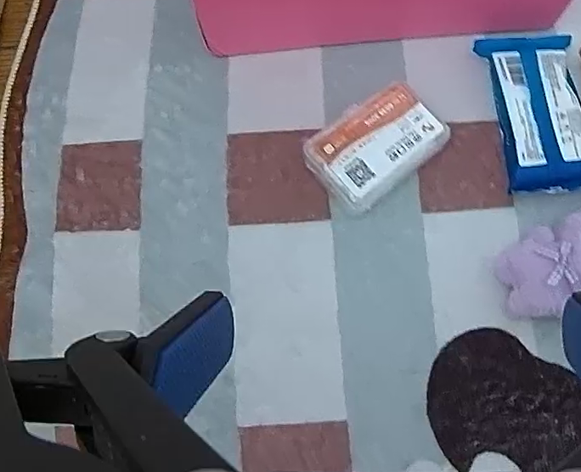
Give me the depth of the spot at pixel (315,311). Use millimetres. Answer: 415
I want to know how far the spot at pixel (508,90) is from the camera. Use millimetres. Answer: 425
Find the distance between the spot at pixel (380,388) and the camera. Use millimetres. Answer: 400
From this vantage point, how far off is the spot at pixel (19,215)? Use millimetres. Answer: 440
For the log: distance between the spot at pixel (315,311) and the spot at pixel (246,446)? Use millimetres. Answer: 100
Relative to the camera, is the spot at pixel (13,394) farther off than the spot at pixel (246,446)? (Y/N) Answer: N
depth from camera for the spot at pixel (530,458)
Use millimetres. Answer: 382
